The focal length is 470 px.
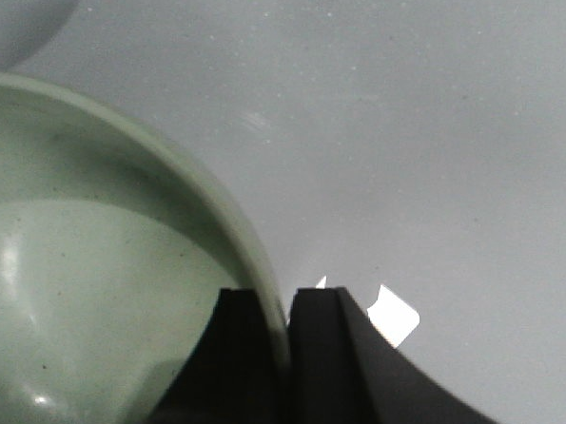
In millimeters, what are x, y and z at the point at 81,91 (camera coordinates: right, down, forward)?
(-76, -45, 174)

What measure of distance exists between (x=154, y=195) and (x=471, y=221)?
10.9cm

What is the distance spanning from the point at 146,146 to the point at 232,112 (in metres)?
0.035

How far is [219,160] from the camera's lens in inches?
6.80

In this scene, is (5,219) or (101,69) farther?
(101,69)

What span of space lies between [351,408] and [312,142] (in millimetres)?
107

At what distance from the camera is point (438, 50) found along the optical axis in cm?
15.8

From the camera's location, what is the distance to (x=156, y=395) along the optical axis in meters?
0.158

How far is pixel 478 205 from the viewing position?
0.166 m

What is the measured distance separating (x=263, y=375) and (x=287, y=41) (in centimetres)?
12.0

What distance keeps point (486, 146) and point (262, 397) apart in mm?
124

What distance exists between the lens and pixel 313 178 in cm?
17.0

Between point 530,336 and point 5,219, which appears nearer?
point 5,219

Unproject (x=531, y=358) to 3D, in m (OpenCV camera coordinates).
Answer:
(0.090, 0.053, 0.174)

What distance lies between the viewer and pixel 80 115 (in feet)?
0.453

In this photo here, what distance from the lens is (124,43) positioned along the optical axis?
0.169 m

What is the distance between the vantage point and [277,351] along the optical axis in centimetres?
9.0

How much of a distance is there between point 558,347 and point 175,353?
0.135 meters

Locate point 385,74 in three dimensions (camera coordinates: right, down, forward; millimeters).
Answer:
(35, -47, 161)

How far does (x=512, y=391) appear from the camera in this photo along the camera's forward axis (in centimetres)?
17.7
